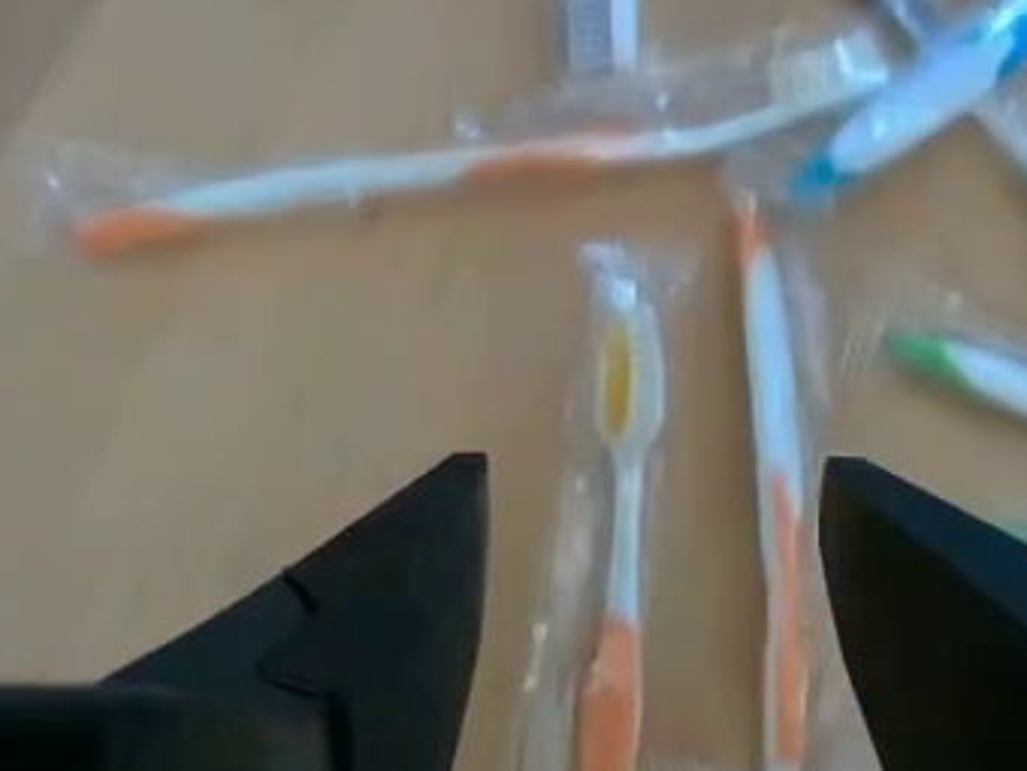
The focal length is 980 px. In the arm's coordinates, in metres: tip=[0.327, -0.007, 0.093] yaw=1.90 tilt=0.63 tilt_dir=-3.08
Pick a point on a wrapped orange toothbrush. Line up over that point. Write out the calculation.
Wrapped orange toothbrush: pixel (629, 500)
Going straight down, the gripper lands at: (525, 536)
Offset right in the picture ≈ 0.023 m
Offset up in the picture ≈ 0.007 m
Picture right, in the arm's axes = (cos(yaw), sin(yaw)) = (cos(1.90), sin(1.90)) = (-0.323, 0.946)
Picture up, in the arm's axes = (-sin(yaw), cos(yaw)) = (-0.946, -0.323)
Move = offset right * picture right + offset up * picture up = 0.023 * (-0.323, 0.946) + 0.007 * (-0.946, -0.323) = (-0.014, 0.019) m
New position = tip + move = (0.327, -0.007) + (-0.014, 0.019) = (0.313, 0.012) m
Distance to move = sqrt((-0.014)^2 + 0.019^2) = 0.024 m
Lined up to begin with (within 0.02 m)? 0.024 >= 0.02, so no
